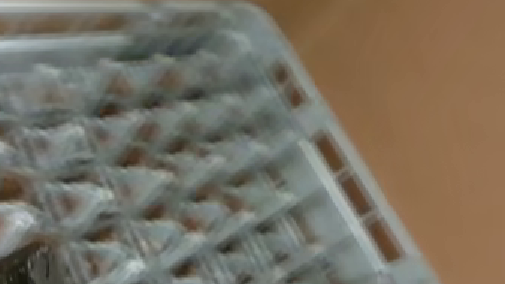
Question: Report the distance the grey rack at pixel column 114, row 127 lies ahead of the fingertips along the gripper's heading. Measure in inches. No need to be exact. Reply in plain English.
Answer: Still 12 inches.

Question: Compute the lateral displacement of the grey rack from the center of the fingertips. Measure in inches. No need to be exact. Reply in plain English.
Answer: 6 inches to the left, more or less.

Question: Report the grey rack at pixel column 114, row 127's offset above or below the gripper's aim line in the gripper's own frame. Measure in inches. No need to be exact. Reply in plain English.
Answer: Move the gripper 6 inches down.

